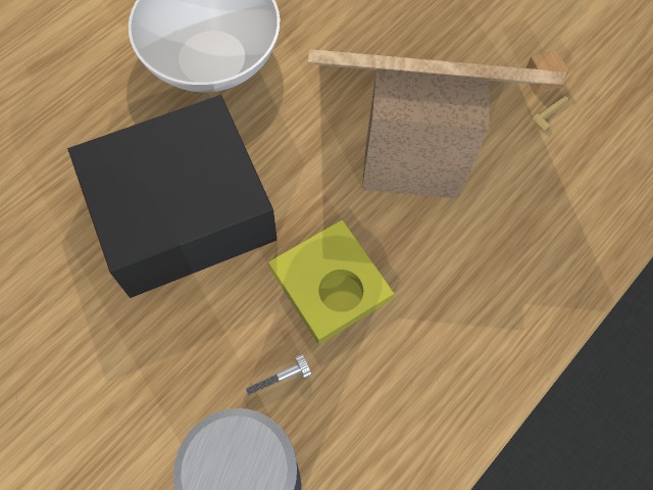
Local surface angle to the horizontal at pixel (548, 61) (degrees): 0°
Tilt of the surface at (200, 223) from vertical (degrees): 90°
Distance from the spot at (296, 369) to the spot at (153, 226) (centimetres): 12.6 centimetres
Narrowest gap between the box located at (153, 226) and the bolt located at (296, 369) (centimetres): 8.2 centimetres
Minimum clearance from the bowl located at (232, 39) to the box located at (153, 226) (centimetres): 1.5 centimetres
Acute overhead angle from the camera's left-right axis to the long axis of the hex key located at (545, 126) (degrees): 38°
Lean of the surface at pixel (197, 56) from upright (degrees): 90°
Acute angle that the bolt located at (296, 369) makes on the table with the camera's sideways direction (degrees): 25°
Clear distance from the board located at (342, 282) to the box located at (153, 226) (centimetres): 1.5 centimetres
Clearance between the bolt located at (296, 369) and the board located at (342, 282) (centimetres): 1.3 centimetres
